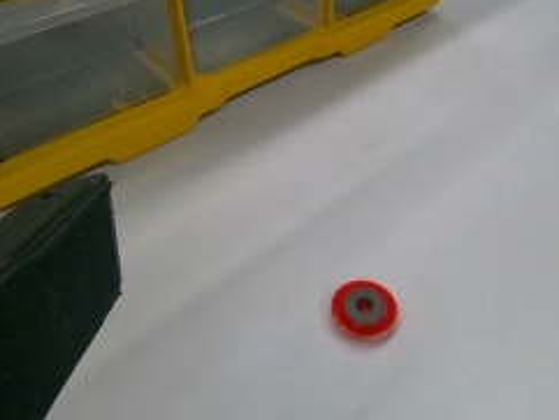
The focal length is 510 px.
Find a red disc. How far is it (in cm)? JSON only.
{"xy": [363, 302], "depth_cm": 22.5}
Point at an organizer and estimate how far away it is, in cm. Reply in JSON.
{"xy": [66, 12], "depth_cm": 23.2}
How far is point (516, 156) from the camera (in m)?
0.310
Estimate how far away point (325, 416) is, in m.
0.193
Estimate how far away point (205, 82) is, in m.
0.320
